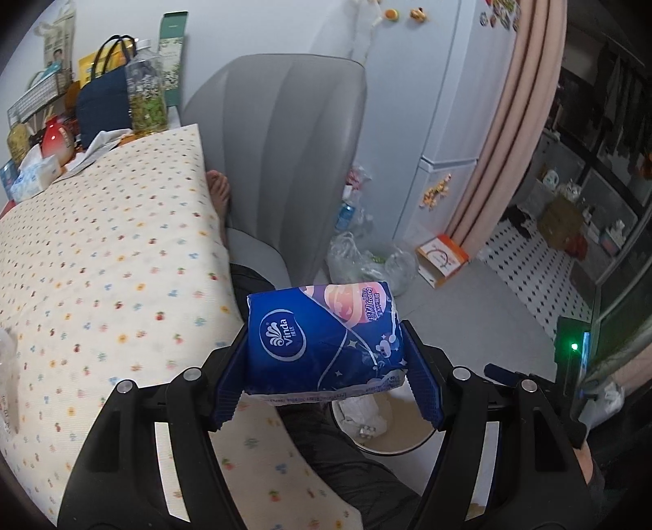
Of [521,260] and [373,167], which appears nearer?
[373,167]

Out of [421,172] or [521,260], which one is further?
[521,260]

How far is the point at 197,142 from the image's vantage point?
379 mm

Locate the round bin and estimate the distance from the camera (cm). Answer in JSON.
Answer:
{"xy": [412, 444], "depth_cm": 36.5}

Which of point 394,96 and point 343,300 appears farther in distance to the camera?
point 394,96

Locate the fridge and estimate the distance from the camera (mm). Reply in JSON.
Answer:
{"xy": [440, 102], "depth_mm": 638}

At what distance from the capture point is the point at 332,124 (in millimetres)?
368

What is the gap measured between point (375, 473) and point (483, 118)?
1.174 meters

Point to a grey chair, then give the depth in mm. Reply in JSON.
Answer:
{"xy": [277, 143], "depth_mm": 485}

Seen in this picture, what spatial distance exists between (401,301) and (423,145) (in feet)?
2.197

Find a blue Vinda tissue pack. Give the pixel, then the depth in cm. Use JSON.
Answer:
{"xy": [322, 343], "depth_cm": 9.3}

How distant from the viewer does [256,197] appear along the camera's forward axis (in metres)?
0.583

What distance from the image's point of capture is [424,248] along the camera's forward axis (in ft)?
3.906

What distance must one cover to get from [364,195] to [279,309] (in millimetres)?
1119

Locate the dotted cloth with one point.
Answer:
(102, 265)

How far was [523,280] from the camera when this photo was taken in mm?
1296

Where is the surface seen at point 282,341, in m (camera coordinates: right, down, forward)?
(-0.017, 0.032, 0.094)

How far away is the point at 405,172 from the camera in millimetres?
897

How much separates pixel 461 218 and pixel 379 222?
19.35 inches

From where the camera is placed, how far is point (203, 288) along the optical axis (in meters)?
0.176

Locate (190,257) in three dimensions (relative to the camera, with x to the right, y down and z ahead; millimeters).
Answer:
(-116, -3, 192)

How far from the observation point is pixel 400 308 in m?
1.061
